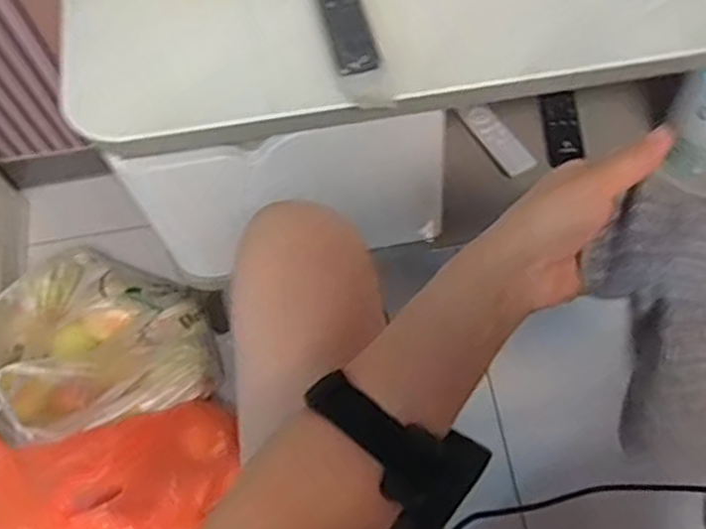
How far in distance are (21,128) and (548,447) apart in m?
0.839

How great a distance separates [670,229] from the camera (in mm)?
365

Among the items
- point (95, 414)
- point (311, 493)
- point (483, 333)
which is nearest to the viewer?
point (311, 493)

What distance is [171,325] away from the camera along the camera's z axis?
94.8 cm

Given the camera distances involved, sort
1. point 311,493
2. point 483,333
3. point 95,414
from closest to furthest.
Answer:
1. point 311,493
2. point 483,333
3. point 95,414

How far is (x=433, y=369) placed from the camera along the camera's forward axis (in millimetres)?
347

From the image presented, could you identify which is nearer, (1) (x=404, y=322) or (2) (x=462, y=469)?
(1) (x=404, y=322)

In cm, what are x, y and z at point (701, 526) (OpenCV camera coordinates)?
(42.9, 32.3, 84.0)

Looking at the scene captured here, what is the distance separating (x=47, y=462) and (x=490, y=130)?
631 mm

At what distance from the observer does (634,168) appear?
374mm

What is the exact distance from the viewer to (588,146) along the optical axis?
2.913 feet

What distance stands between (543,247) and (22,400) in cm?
77.6

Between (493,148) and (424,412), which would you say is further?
(493,148)

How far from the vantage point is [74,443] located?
821 mm

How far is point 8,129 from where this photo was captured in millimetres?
1060

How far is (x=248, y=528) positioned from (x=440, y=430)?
101mm

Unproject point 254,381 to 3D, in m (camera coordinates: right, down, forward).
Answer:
(-0.062, 0.077, 0.475)

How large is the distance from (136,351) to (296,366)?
494mm

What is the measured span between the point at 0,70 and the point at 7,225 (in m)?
0.212

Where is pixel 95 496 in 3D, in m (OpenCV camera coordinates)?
(-0.278, 0.255, 0.809)

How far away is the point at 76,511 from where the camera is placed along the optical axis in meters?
0.800

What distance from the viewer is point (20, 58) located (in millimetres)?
960

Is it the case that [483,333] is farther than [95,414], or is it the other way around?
[95,414]
